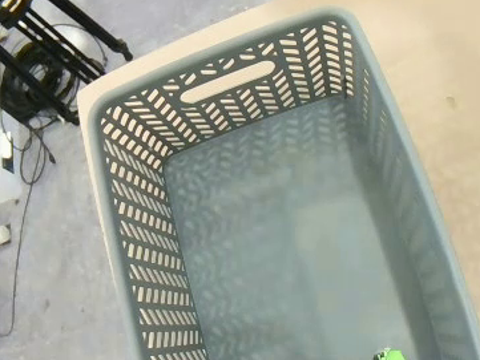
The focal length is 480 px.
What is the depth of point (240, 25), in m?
0.494
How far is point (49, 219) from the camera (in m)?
1.565
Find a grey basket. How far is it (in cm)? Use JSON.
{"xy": [281, 250], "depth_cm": 43.2}
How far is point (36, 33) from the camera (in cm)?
103.9
